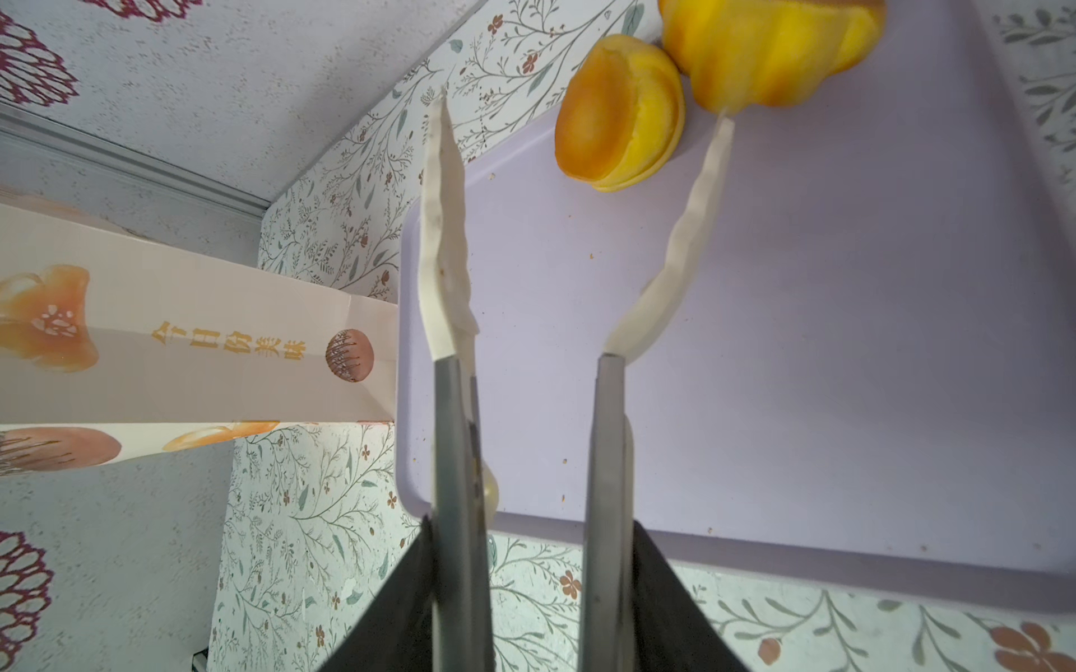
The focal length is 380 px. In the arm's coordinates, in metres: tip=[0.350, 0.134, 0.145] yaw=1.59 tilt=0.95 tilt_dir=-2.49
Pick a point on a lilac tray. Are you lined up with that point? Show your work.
Lilac tray: at (853, 386)
Going straight down, the gripper lands at: (530, 542)
Gap right in the picture: about 0.071 m
Gap up in the picture: about 0.042 m
Picture right, in the arm's axes = (cos(yaw), sin(yaw)) = (cos(1.59), sin(1.59)) = (-0.019, 1.000)
Picture up, in the arm's axes = (-sin(yaw), cos(yaw)) = (-1.000, -0.019)
Move = gap right * picture right + gap up * picture up = 0.071 * (-0.019, 1.000) + 0.042 * (-1.000, -0.019) = (-0.043, 0.070) m
Target = tip + move = (0.350, 0.134) + (-0.043, 0.070) = (0.307, 0.204) m
Distance to move = sqrt((-0.043)^2 + 0.070^2) = 0.082 m
Lined up (within 0.02 m)? 0.082 >= 0.02, so no
